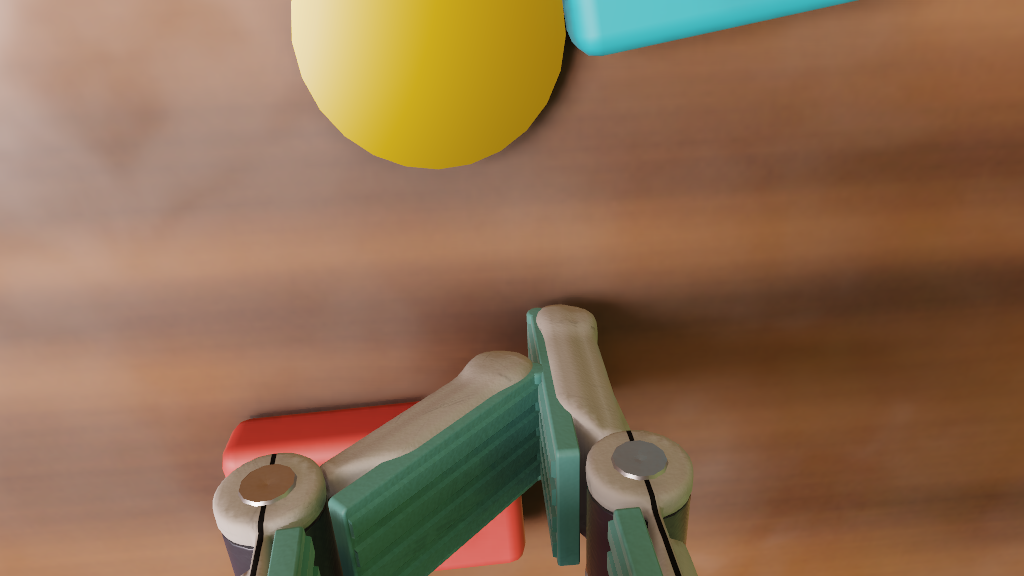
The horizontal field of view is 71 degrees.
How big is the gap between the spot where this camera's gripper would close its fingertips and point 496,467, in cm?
1.7

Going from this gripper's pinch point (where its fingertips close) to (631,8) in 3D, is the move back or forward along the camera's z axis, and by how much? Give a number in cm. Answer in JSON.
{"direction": "back", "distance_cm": 2.8}

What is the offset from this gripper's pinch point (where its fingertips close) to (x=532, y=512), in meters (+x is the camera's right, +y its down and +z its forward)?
(0.010, 0.033, 0.038)

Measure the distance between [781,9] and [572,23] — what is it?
3.2 cm

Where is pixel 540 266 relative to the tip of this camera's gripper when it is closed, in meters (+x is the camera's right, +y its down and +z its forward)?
(0.010, -0.026, 0.008)

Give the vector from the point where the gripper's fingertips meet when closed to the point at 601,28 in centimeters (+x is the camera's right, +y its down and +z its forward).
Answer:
(1.8, -6.1, -2.7)

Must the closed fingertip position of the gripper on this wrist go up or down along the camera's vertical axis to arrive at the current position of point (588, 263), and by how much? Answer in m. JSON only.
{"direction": "up", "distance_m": 0.027}

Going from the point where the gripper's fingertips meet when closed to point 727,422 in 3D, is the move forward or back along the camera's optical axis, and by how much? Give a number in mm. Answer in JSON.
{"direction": "forward", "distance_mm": 29}

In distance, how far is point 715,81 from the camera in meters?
0.128

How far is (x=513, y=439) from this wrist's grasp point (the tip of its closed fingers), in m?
0.015

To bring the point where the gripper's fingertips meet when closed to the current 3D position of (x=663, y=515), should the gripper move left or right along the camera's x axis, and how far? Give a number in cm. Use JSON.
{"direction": "right", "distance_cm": 2.5}

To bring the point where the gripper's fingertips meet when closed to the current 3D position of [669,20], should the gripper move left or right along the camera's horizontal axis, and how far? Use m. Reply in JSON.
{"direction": "right", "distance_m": 0.028}

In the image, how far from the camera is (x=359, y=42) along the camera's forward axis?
4.51 inches

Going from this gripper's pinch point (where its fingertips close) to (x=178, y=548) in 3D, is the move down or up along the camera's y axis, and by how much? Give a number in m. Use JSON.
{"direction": "down", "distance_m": 0.040}

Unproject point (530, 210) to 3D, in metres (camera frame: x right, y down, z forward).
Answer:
(0.004, -0.015, 0.137)

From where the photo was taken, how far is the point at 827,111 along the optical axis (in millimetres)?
132

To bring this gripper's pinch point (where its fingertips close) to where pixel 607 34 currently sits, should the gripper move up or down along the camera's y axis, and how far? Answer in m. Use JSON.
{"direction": "up", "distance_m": 0.060}

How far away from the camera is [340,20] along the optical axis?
113 mm
